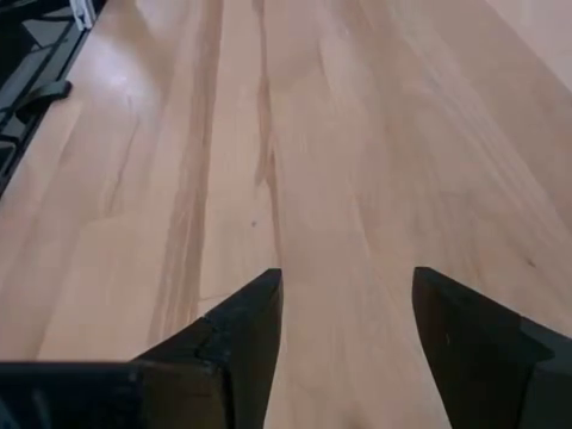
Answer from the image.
The spot at (440,366) sits 86 mm from the camera.
Comparing how far the spot at (489,135) and the spot at (315,385) are from the camera, the nearer is the spot at (315,385).
The camera depth at the spot at (482,174) is 201 mm.
From the camera's viewpoint, the closer of the spot at (570,300) and the spot at (367,207) is the spot at (570,300).
The distance separating the spot at (315,385) and the spot at (570,300) is roughly 111 mm.
The distance of the spot at (367,207) from the spot at (482,174) is about 63 mm.
The spot at (105,259) lies at roughly 245 mm from the camera.
The distance separating the spot at (440,366) and the spot at (489,135) is roughly 173 mm.
